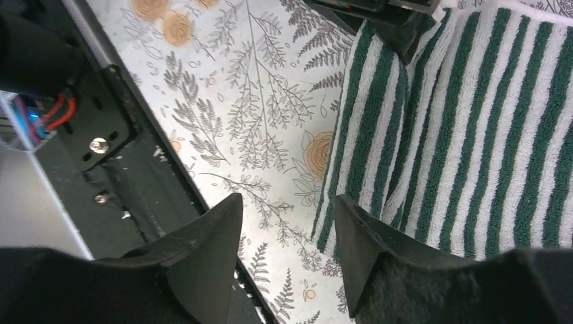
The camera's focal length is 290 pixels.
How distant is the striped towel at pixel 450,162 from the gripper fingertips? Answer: I estimate 126 millimetres.
